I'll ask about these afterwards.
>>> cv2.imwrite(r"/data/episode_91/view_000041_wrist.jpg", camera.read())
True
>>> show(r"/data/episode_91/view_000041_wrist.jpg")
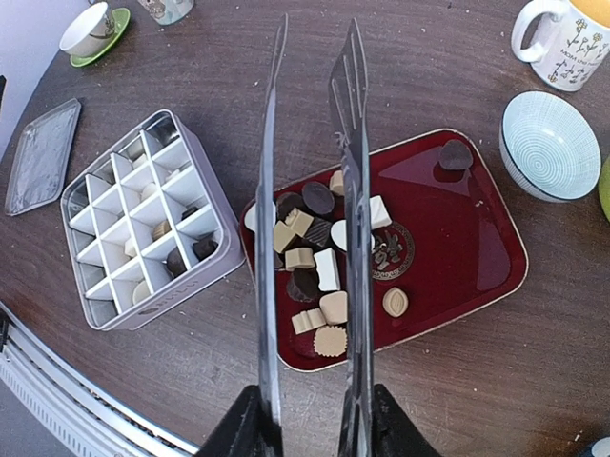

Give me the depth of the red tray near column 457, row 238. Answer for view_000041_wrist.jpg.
From where the picture was taken, the red tray near column 457, row 238 is about 10.9 in away.

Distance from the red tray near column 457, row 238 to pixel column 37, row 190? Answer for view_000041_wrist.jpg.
Measured in 3D, the distance from pixel column 37, row 190 to the red tray near column 457, row 238 is 23.7 in.

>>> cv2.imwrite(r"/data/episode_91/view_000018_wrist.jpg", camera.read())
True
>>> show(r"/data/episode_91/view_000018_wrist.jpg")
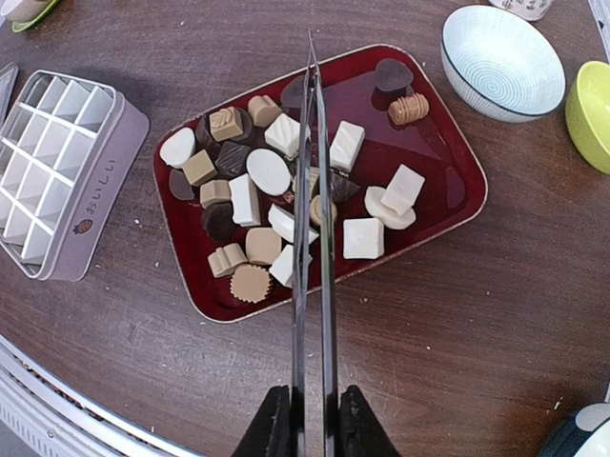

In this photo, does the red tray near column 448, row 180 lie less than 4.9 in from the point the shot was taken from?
no

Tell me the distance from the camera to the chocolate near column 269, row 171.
The distance from the camera to the chocolate near column 269, row 171 comes out to 9.3 in.

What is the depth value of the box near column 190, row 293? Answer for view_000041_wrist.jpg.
The estimated depth of the box near column 190, row 293 from the camera is 12.1 in.

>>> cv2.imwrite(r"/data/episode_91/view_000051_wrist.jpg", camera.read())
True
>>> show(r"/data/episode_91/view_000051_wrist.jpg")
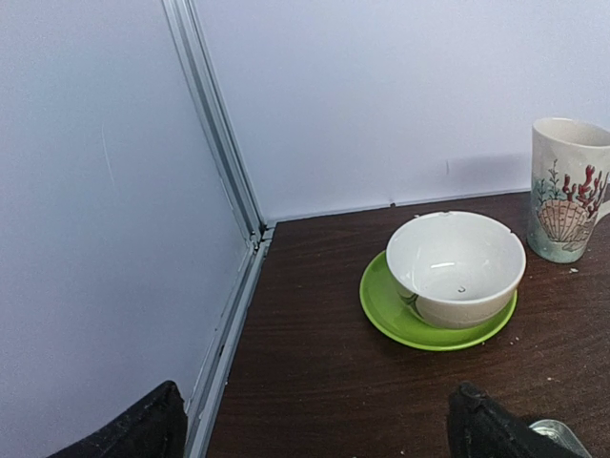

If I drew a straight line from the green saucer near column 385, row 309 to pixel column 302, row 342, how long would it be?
The distance from the green saucer near column 385, row 309 to pixel column 302, row 342 is 3.3 in.

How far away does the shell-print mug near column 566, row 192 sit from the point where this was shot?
The distance from the camera to the shell-print mug near column 566, row 192 is 9.2 in.

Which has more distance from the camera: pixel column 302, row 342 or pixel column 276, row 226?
From the camera's viewpoint, the farther of pixel column 276, row 226 and pixel column 302, row 342 is pixel column 276, row 226.

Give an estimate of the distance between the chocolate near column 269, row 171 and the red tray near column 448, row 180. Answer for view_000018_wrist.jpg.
The chocolate near column 269, row 171 and the red tray near column 448, row 180 are 5.5 in apart.

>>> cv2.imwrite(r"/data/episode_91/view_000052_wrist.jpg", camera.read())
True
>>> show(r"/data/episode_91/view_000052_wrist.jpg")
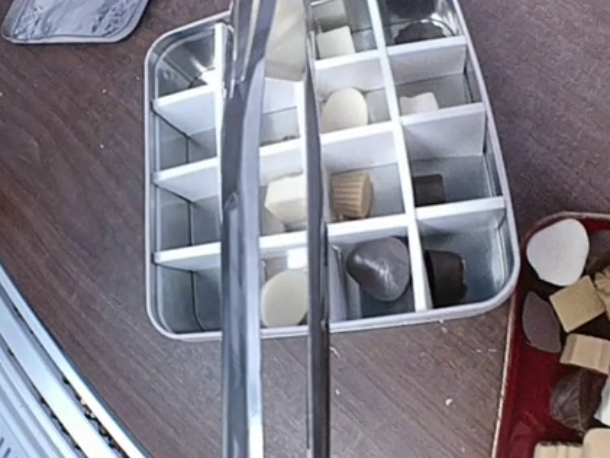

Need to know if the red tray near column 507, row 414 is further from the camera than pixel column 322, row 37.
no

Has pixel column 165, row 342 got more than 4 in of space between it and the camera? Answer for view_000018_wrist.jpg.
yes

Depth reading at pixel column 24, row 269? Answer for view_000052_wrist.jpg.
The range from the camera to pixel column 24, row 269 is 13.6 in.

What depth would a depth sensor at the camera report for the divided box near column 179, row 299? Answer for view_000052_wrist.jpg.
The divided box near column 179, row 299 appears at a camera distance of 10.5 in.

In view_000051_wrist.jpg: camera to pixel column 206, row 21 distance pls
The estimated depth of pixel column 206, row 21 from the camera is 14.1 in.

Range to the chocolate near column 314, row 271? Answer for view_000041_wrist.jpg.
Measured from the camera, the chocolate near column 314, row 271 is 11.3 in away.

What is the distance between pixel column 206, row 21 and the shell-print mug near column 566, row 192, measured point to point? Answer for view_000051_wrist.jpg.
The Euclidean distance from pixel column 206, row 21 to the shell-print mug near column 566, row 192 measures 18.8 in.

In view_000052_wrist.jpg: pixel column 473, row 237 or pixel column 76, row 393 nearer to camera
In the depth comparison of pixel column 473, row 237 and pixel column 76, row 393, the closer one is pixel column 473, row 237.

